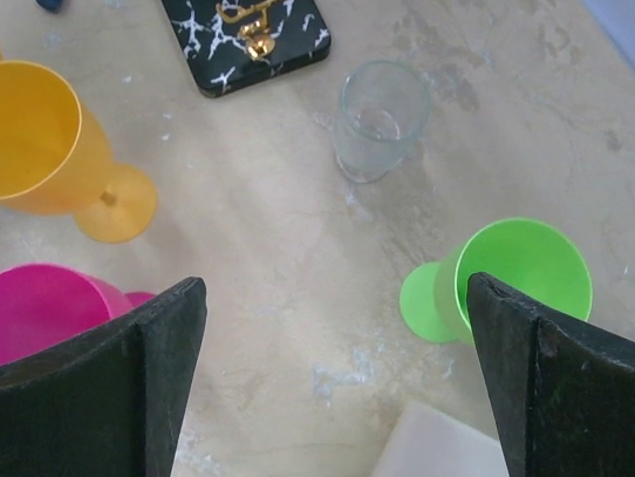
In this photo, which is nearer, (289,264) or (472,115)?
(289,264)

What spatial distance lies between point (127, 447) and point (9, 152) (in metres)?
0.292

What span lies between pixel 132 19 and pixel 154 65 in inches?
2.19

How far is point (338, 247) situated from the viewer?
1.411ft

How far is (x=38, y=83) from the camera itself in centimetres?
28.7

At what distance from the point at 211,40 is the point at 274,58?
0.063m

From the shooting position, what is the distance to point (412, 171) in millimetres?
448

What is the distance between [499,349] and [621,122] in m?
0.473

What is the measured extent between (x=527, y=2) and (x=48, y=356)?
0.569 meters

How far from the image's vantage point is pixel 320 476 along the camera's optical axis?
1.287 feet

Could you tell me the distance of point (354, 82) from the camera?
0.354 m

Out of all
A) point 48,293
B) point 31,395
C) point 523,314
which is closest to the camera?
point 31,395

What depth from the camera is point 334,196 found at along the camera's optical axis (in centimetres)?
43.9

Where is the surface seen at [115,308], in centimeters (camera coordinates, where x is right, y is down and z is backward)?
(-11.1, 3.8, -25.6)

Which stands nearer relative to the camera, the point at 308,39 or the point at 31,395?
the point at 31,395

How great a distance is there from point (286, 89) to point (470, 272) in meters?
0.253

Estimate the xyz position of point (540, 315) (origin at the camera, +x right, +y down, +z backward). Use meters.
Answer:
(0.050, 0.017, -0.101)

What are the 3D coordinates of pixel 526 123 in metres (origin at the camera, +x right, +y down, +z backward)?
(0.217, -0.119, -0.464)

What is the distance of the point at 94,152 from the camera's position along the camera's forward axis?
0.287 m

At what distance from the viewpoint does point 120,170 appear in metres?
0.430

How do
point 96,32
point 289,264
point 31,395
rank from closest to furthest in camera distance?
point 31,395
point 289,264
point 96,32

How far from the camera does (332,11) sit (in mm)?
476

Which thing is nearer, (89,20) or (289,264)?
(289,264)
